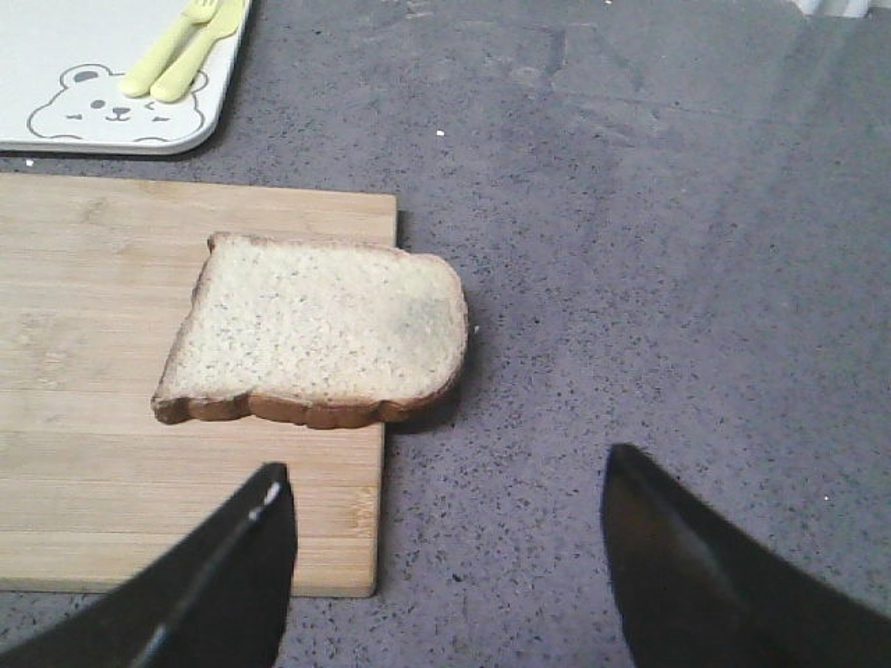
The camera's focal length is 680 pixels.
Which half of the frame is the worse place to drop a tool that must not touch the part of the wooden board at pixel <103, 483>, left or right? Left
If this photo were cut into a left photo and a right photo, which one, right or left, would the wooden board at pixel <103, 483> mostly be missing from? Right
